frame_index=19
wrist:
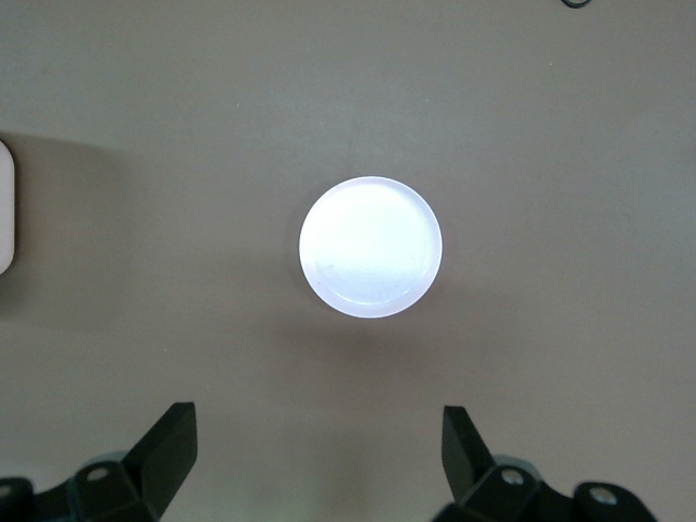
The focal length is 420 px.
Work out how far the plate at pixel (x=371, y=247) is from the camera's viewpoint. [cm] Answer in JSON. {"answer_cm": 56.1}
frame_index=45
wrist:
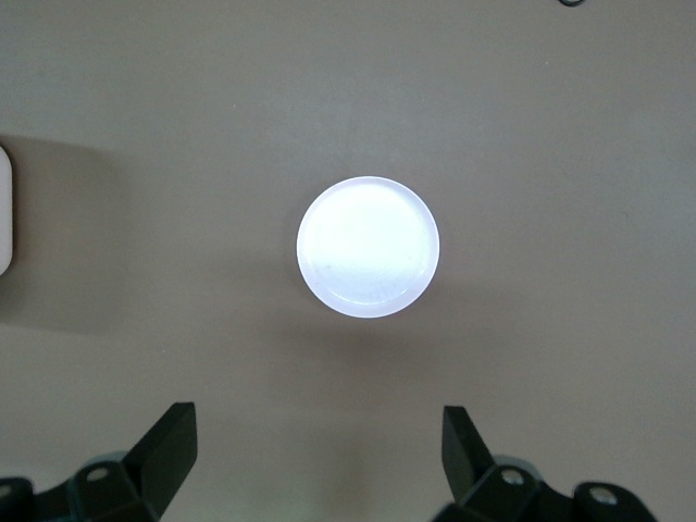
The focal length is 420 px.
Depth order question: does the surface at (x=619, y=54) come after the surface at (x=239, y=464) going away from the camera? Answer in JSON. {"answer": false}
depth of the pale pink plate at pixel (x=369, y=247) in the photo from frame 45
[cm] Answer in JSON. {"answer_cm": 56.1}
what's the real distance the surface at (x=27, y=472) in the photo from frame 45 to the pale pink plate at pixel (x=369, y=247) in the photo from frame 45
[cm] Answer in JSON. {"answer_cm": 60.8}
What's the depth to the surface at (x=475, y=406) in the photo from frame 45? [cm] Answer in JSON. {"answer_cm": 59.8}
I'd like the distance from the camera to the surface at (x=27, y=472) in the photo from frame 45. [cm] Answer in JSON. {"answer_cm": 62.2}
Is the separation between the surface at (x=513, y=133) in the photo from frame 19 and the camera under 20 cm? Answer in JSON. {"answer": false}
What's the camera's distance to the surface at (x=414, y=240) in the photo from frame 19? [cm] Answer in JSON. {"answer_cm": 55.8}
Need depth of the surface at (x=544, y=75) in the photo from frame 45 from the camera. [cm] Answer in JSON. {"answer_cm": 52.8}
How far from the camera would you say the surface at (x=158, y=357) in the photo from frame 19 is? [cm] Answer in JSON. {"answer_cm": 59.3}
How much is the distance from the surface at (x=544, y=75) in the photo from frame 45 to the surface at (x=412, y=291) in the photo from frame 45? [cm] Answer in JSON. {"answer_cm": 32.2}
